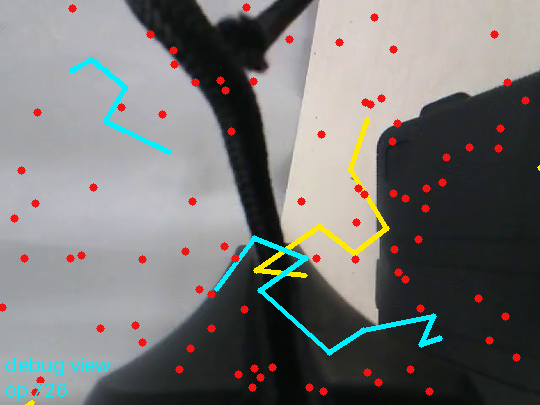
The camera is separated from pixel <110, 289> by 44.2cm.
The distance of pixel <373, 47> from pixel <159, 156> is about 23.5cm.
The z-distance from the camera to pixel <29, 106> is 38.5cm.
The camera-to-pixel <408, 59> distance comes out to 30.8cm.
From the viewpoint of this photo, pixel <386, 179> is 22.3cm away.
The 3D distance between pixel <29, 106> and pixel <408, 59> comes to 33.3cm.
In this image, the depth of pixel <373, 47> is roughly 35.5cm.
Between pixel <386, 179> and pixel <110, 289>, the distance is 33.8cm.
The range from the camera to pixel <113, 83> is 40.6cm.
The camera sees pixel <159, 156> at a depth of 43.5cm.
